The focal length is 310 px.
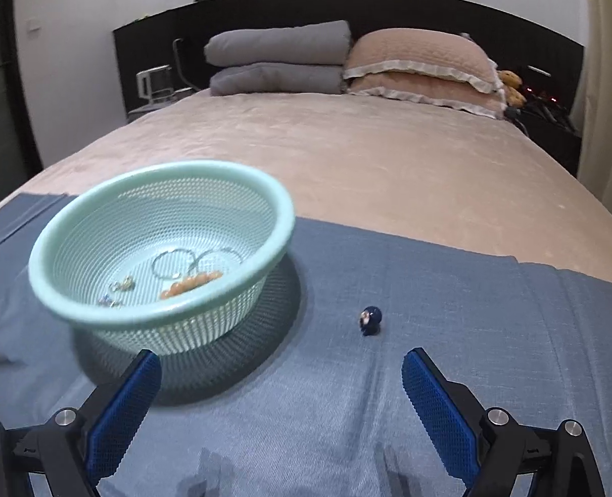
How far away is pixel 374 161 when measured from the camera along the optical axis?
487mm

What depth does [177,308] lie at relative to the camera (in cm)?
13.7

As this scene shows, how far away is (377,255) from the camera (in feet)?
0.933

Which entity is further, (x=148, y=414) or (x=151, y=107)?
(x=151, y=107)

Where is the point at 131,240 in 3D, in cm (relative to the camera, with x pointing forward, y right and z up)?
(27.8, -17.6, 1.0)

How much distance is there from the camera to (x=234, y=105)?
0.951m

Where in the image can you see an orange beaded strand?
(190, 284)

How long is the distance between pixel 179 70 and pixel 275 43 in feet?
2.842

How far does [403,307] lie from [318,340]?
74 millimetres

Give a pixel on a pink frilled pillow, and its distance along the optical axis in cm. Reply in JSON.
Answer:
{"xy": [425, 62], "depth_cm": 100.4}

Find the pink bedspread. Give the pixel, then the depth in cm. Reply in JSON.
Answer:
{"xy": [355, 148], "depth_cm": 53.8}

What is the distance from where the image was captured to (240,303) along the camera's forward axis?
0.191 m

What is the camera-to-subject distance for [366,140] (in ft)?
1.935

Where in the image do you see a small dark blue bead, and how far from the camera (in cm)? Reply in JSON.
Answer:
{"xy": [371, 319], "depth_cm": 20.8}

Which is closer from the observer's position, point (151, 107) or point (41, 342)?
point (41, 342)

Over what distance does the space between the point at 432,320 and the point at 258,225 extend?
0.520 feet

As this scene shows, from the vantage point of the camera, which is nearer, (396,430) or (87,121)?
(396,430)

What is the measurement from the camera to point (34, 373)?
162 mm

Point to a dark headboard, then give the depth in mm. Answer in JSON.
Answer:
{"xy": [380, 11], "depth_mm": 1179}

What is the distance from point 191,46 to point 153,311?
76.74 inches

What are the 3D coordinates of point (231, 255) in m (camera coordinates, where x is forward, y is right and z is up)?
(0.281, -0.069, -0.006)

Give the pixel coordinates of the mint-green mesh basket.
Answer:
[92,213]

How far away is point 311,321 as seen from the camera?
223mm
